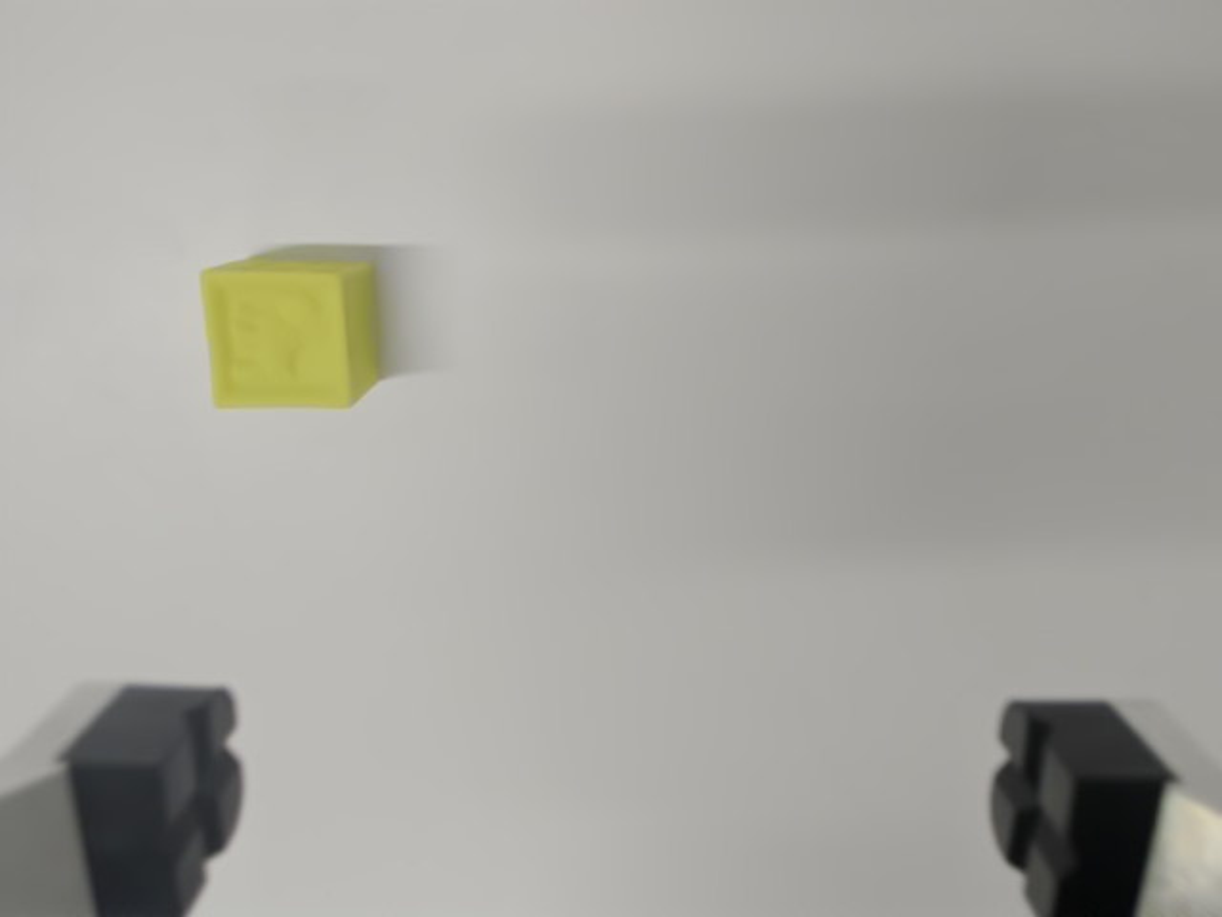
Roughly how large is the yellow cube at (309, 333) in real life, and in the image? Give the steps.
Real size: about 6.5 cm
Opposite edges: (209, 333), (375, 333)
Size in the image = 375 - 209 = 166 px
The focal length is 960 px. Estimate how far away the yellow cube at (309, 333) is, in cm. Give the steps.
Depth = focal length * real size / size in the image = 960 * 6.5 / 166 = 37.6 cm
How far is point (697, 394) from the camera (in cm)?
44.3
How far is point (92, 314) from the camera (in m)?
0.427
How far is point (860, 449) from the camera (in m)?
0.452
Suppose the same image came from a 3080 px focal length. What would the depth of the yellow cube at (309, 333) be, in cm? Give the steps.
Depth = focal length * real size / size in the image = 3080 * 6.5 / 166 = 120.6 cm
